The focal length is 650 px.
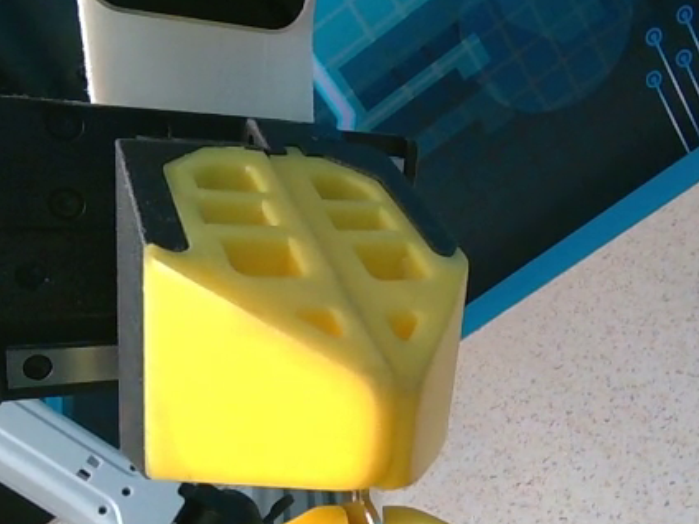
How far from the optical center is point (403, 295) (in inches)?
3.51

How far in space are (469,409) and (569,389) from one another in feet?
0.325

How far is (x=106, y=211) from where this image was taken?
130 mm

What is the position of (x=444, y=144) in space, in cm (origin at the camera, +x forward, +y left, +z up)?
(70.4, -10.2, 12.6)

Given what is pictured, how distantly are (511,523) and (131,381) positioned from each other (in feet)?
1.382

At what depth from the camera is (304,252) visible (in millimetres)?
90

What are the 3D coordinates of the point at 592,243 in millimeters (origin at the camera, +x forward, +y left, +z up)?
(701, -265, 20)

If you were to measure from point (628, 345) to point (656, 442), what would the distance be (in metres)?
0.111

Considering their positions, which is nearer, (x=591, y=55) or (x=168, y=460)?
(x=168, y=460)

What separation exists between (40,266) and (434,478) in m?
0.472

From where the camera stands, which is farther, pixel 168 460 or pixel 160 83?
pixel 160 83

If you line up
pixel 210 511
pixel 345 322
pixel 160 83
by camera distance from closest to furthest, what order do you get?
pixel 345 322
pixel 160 83
pixel 210 511

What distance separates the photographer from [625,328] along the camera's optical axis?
546 millimetres

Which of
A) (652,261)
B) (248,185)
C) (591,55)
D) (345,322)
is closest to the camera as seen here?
(345,322)

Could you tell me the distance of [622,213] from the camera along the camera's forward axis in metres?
0.712

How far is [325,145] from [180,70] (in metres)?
0.032

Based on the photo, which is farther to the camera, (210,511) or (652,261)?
(652,261)

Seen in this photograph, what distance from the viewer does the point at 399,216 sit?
0.106 meters

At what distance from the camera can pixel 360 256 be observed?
0.313ft

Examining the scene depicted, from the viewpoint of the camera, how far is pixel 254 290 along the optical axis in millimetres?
80

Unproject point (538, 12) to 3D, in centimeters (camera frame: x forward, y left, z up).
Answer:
(66.9, -19.2, 25.3)

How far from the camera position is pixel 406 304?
87 millimetres
